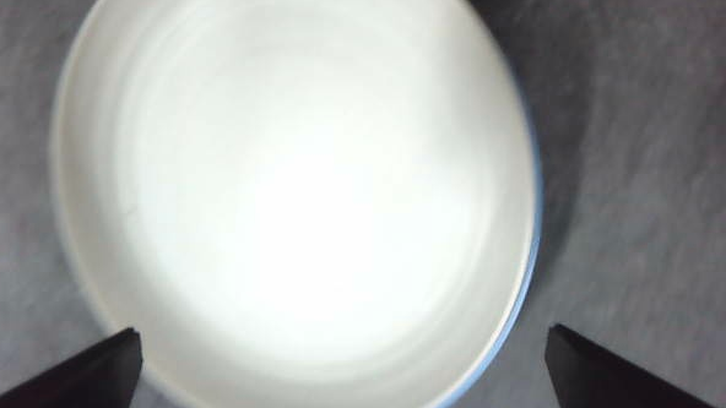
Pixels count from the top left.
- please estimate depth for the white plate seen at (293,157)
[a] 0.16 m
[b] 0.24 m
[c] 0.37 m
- b
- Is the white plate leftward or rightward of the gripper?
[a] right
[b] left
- b
